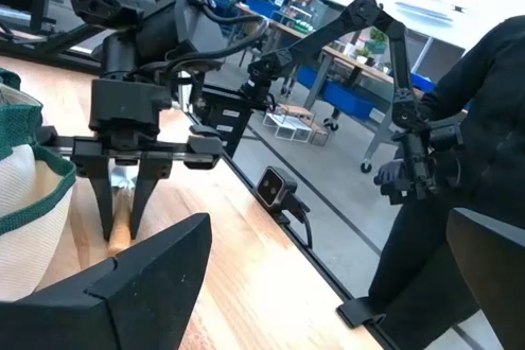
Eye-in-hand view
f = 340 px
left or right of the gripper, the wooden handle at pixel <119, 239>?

left

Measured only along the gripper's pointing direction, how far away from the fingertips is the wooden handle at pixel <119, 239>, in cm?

approximately 16.5 centimeters

